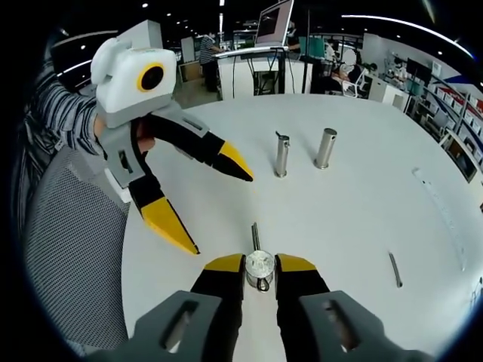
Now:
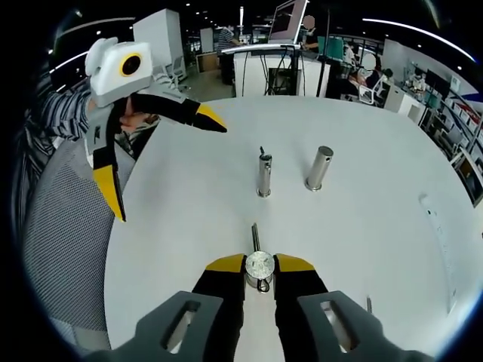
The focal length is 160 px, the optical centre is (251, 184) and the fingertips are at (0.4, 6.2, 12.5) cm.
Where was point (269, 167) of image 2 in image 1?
[288, 145]
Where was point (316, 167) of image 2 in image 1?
[323, 147]
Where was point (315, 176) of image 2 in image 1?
[322, 155]
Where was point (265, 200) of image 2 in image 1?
[280, 181]
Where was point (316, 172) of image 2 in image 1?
[323, 151]
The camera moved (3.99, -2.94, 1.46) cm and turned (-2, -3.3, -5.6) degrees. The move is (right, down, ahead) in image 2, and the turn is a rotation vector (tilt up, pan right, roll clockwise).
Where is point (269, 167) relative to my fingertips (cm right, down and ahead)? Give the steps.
In image 1: (288, 145)
Lens distortion: small
With the camera's turn undone = (288, 145) rotated by (2, 3.3, 5.6) degrees = (302, 143)
Parallax in x = 302 - 269 = 33 px
Pixels from centre = 302 - 251 = 51 px
Depth = (focal length × move right - pixels from centre × move ahead) / parallax = (160 × 3.99 - 51 × 1.46) / 33 = (638.4 - 74.46) / 33 = 563.94 / 33 = 17.1 cm
Right of the camera = (x - centre x) × depth / focal length = (269 - 251) × 17.1 / 160 = 1.9 cm
Down from the camera = (y - centre y) × depth / focal length = (167 - 184) × 17.1 / 160 = -1.8 cm
From the fingertips = (right, down, depth) - fingertips = (1.9, -1.8, 17.1) - (0.4, 6.2, 12.5) = (1.5, -8.0, 4.6) cm
Between the fingers? no
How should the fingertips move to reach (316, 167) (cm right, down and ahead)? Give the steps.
In image 1: (323, 147)
Lens distortion: too large to triangulate
Depth by eye ≈ 18.7 cm
Right of the camera ≈ 8.1 cm
Down from the camera ≈ -2.1 cm
From the fingertips = (right, down, depth) - fingertips = (8.1, -2.1, 18.7) - (0.4, 6.2, 12.5) = (7.7, -8.3, 6.2) cm
Between the fingers? no
